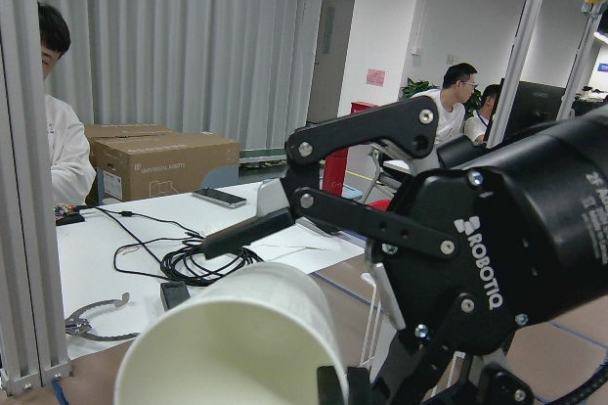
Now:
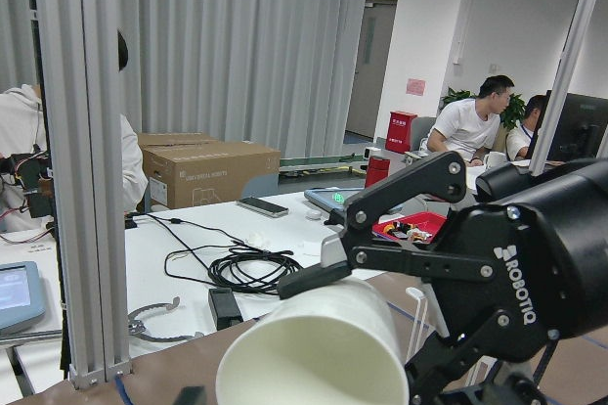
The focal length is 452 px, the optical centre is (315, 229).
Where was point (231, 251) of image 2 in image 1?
[185, 244]
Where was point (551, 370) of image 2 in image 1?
[509, 352]
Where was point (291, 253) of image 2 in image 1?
[249, 244]
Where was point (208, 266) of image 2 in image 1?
[161, 260]
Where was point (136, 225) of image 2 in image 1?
[83, 219]
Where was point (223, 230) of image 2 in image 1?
[177, 222]
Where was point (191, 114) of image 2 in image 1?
[145, 105]
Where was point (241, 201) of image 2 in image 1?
[197, 192]
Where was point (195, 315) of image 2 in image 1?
[147, 311]
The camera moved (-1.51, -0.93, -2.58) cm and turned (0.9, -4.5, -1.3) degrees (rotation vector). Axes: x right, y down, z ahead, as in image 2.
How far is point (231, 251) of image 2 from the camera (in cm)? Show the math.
Same point in image 1: (185, 244)
Lens distortion: small
With the camera's turn undone = (185, 244) rotated by (-0.9, 4.5, 1.3) degrees = (222, 248)
Shift in x = 222 - 231 = -9 px, too small to triangulate
Depth by eye: about 110.8 cm
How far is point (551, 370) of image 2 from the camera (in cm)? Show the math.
Same point in image 1: (509, 352)
Lens distortion: small
With the camera's turn undone = (509, 352) rotated by (-0.9, 4.5, 1.3) degrees = (551, 369)
Shift in y = 369 - 370 = -1 px, too small to triangulate
Depth by eye: about 71.2 cm
